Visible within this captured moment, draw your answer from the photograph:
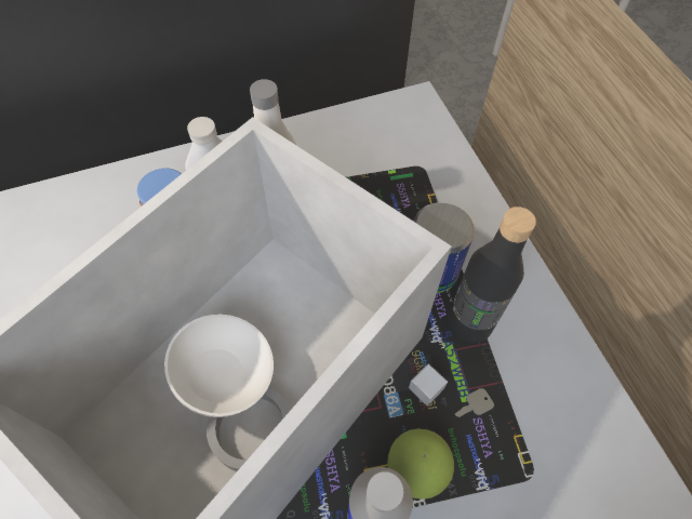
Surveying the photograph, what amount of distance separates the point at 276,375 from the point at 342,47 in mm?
592

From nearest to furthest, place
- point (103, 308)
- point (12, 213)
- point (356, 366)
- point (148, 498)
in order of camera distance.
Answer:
1. point (356, 366)
2. point (103, 308)
3. point (148, 498)
4. point (12, 213)

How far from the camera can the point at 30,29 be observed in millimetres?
768

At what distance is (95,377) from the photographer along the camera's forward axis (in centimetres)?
63.4

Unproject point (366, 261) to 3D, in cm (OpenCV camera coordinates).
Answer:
(2.3, 0.2, 64.5)

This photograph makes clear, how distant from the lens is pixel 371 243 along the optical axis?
60.7 cm

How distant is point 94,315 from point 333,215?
0.266m

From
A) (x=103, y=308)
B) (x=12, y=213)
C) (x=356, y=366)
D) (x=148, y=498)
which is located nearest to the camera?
(x=356, y=366)

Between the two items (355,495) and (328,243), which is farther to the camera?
(328,243)

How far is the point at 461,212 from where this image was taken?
0.687 meters

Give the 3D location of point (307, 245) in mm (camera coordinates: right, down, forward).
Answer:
(-49, -17, 727)

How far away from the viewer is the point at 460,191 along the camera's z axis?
0.845 m

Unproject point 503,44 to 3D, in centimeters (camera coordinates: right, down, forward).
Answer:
(26.9, -36.8, 96.7)

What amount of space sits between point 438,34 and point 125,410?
2188mm

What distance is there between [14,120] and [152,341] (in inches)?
18.02

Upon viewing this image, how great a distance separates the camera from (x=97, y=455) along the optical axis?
2.101 feet

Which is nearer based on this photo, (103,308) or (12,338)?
(12,338)

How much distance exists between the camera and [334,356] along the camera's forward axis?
27.73 inches

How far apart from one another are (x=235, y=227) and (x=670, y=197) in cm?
54.8

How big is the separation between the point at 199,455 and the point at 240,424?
5.6 cm

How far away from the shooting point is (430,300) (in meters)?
0.611

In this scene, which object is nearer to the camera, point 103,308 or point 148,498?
point 103,308

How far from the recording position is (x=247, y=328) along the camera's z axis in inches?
26.01
